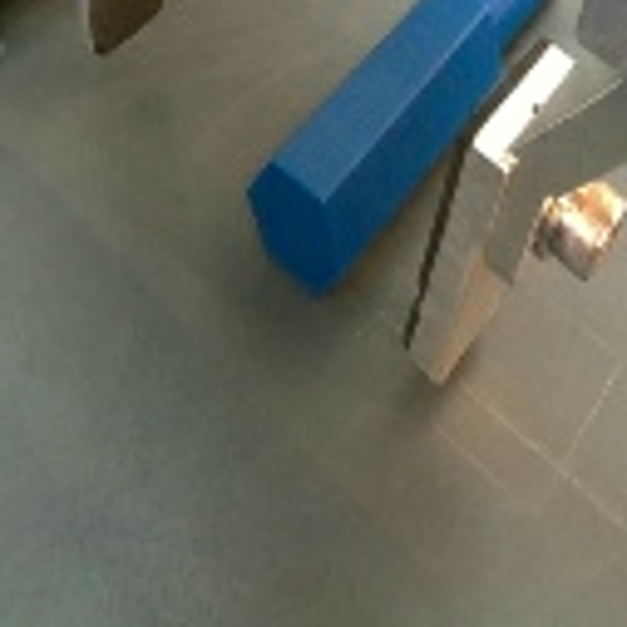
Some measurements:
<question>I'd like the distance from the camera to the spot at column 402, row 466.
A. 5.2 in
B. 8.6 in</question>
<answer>A</answer>
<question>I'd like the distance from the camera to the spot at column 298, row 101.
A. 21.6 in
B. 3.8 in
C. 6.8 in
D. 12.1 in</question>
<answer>C</answer>
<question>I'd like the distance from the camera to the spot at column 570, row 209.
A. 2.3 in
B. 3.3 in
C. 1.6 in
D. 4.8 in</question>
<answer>D</answer>
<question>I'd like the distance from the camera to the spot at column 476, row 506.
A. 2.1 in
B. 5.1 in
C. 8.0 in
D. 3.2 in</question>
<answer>B</answer>
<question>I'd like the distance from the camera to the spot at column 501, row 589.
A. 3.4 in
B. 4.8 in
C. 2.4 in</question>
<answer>B</answer>
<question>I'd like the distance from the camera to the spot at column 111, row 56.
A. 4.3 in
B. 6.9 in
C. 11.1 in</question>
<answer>B</answer>
